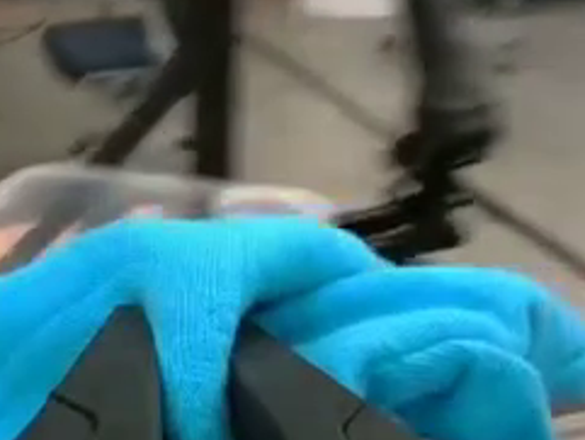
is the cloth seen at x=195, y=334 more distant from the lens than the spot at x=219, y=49 Nope
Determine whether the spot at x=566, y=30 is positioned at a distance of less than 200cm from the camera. Nope
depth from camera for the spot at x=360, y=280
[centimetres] I'd estimate 11.3cm.
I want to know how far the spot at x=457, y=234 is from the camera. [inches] Roughly 33.4in from the viewpoint.
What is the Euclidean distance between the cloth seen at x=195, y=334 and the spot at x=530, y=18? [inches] I get 198.5in.
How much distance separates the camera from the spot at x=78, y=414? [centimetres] 7.1cm, roughly.
